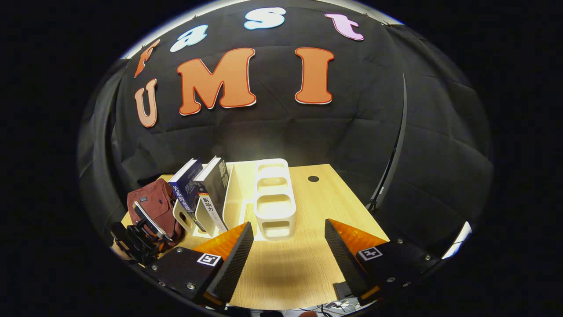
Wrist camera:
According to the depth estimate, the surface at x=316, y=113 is 575mm from the camera.
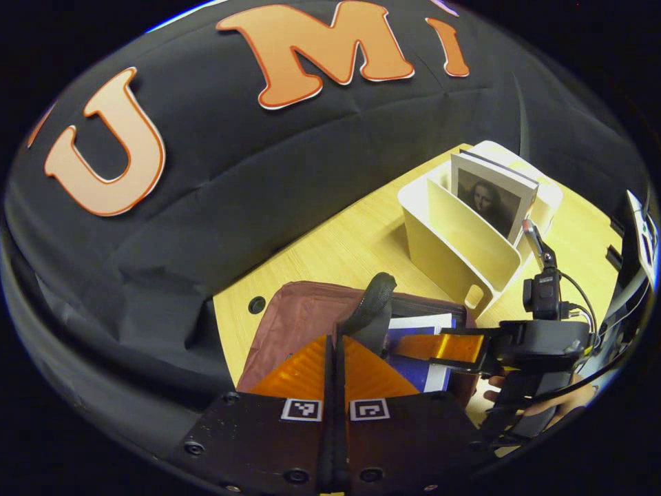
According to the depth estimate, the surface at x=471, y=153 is 323mm from the camera.
